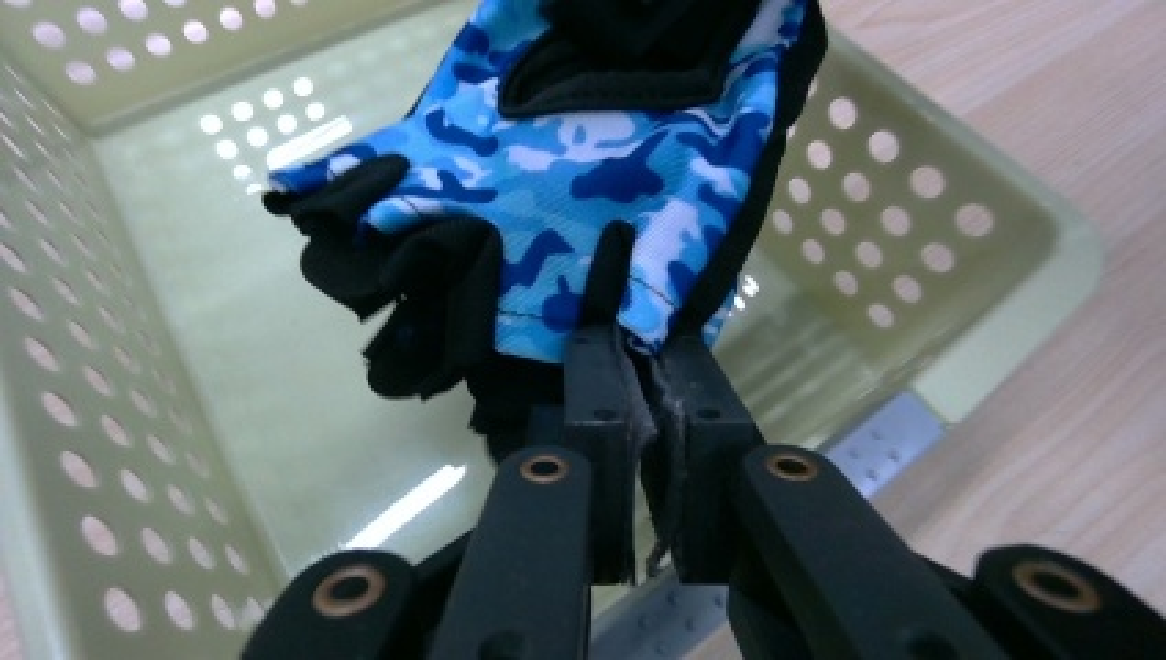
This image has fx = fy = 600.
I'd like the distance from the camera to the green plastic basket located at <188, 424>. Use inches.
6.9 inches
